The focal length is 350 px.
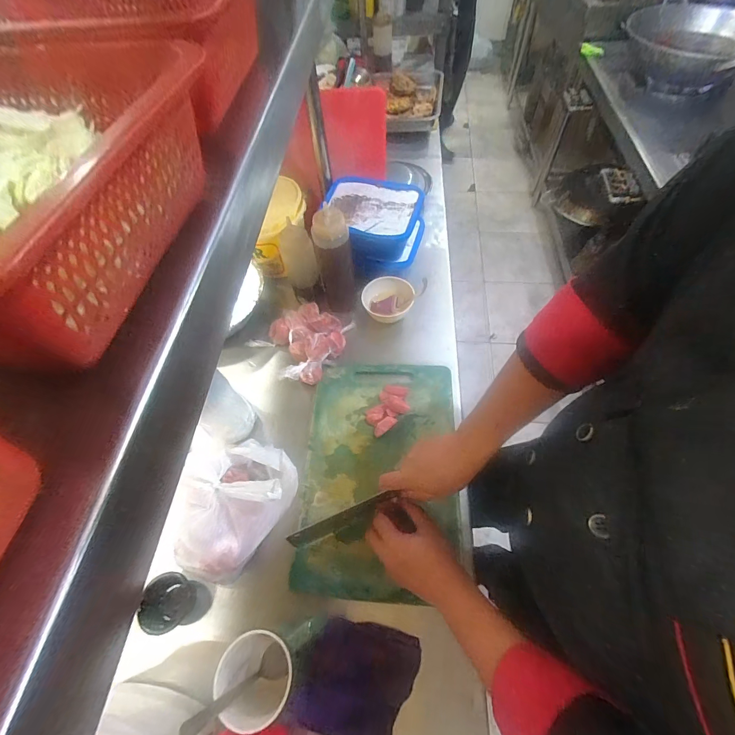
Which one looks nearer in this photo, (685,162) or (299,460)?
(299,460)

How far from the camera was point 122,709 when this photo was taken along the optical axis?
380mm

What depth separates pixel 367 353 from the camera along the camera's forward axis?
2.374ft

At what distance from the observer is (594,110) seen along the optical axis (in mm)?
1576

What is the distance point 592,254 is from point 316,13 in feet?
3.656

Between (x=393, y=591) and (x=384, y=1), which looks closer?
(x=393, y=591)

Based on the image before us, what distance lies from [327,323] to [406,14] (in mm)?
1486

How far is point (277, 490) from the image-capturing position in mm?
481

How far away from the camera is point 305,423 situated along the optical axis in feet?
2.138

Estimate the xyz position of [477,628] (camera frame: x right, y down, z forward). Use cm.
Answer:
(11.9, 28.1, 37.5)

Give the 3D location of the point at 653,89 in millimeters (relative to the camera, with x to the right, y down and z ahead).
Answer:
(972, -945, 1184)

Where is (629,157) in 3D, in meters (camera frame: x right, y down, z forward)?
(1.357, -1.090, 1.803)

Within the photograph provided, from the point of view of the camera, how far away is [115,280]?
0.174 meters

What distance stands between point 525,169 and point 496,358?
4.975 ft

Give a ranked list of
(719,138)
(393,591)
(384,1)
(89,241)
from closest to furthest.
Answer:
(89,241) → (393,591) → (719,138) → (384,1)

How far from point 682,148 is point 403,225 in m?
1.088

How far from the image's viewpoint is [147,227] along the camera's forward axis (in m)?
0.191

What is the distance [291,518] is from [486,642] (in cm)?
32.0

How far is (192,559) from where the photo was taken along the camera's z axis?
485 millimetres

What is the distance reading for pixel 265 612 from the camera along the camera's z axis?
50.8 centimetres

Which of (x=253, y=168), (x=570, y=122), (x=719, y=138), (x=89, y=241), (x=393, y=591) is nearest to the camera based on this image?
(x=89, y=241)

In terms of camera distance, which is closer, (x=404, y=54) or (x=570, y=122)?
(x=404, y=54)

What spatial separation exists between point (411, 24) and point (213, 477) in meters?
1.812
